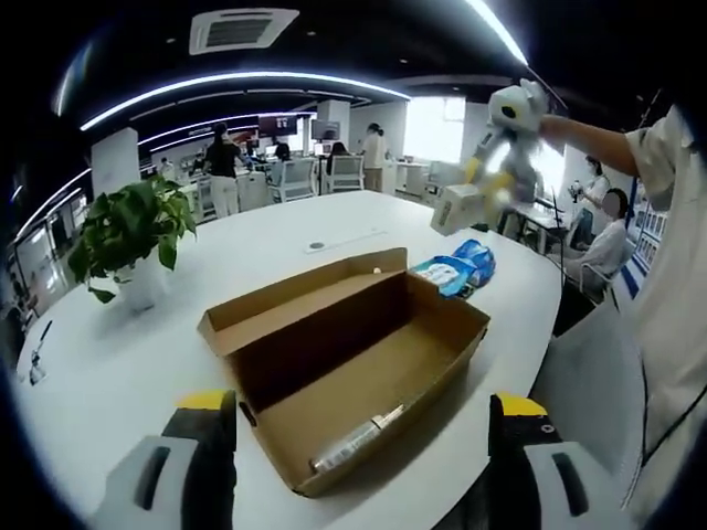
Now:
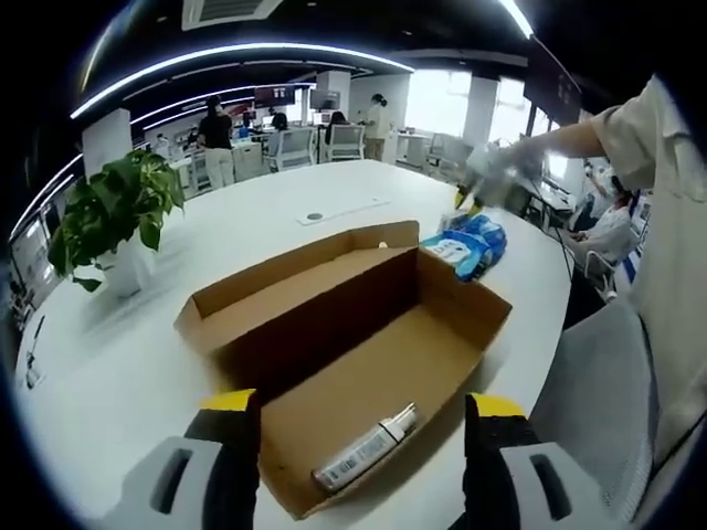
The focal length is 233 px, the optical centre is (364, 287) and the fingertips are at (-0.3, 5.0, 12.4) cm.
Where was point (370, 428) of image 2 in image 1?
[363, 423]
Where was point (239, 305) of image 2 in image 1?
[248, 321]
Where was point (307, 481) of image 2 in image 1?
[305, 469]
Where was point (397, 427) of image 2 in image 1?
[387, 424]
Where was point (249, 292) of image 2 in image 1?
[257, 311]
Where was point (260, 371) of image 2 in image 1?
[265, 377]
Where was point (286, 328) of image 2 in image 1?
[291, 338]
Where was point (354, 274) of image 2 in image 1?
[347, 294]
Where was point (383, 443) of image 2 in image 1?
[374, 436]
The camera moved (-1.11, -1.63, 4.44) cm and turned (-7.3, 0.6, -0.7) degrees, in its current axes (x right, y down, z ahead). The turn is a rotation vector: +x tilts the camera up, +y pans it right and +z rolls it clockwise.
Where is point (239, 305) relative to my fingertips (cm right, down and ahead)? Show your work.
Same point in image 1: (248, 321)
Lens distortion: too large to triangulate
Estimated depth ~ 28.8 cm
Right of the camera ~ -17.3 cm
Down from the camera ~ 2.5 cm
Offset = (right, down, depth) - fingertips = (-17.3, 2.5, 28.8) - (-0.3, 5.0, 12.4) = (-17.0, -2.5, 16.4) cm
Would the fingertips close on that exact spot? no
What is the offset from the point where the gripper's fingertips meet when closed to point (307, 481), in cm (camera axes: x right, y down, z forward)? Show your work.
Same point in image 1: (305, 469)
Lens distortion: too large to triangulate
Estimated depth ~ 15.9 cm
Right of the camera ~ -5.4 cm
Down from the camera ~ 18.5 cm
Offset = (right, down, depth) - fingertips = (-5.4, 18.5, 15.9) - (-0.3, 5.0, 12.4) = (-5.1, 13.5, 3.5) cm
Would the fingertips close on that exact spot? no
